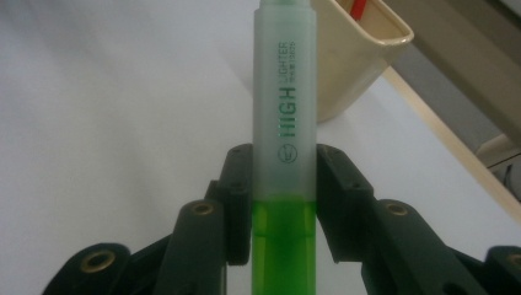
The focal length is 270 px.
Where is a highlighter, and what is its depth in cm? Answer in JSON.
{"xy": [284, 60], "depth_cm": 8.3}
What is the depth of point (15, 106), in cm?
18.8
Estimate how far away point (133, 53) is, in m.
0.25
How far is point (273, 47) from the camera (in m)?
0.08
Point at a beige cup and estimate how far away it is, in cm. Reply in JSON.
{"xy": [360, 46], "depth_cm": 21.0}
